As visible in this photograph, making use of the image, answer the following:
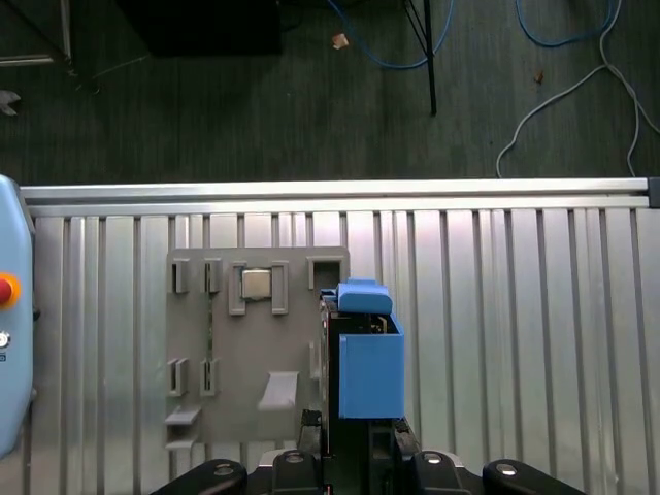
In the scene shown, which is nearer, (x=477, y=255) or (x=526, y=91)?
(x=477, y=255)

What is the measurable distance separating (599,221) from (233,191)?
444 mm

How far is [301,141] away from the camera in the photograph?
1306mm

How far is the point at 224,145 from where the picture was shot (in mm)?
1292

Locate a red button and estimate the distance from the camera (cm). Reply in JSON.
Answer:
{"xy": [5, 291], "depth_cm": 40.5}

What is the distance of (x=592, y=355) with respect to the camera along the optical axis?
1.574 feet

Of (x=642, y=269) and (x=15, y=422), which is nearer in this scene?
(x=15, y=422)

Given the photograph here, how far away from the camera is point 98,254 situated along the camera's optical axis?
0.459 metres

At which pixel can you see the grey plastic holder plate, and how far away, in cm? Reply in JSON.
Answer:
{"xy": [258, 350], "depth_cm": 45.4}

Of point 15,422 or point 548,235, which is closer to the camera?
point 15,422

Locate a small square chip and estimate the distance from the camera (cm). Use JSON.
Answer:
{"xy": [258, 287], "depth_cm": 44.9}

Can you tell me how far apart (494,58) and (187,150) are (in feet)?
3.504

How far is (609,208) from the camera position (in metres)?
0.496

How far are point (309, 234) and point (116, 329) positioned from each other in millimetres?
243

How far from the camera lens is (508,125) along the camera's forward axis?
135.6 cm

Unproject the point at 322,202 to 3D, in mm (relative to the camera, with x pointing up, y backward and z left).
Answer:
(58, -477, 9)

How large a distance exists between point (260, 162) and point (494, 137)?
2.545 feet

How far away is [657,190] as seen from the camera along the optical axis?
49.4 centimetres

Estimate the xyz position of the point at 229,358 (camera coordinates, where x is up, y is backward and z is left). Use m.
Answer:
(-0.118, -0.452, 0.112)

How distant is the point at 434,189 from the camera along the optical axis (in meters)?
0.485
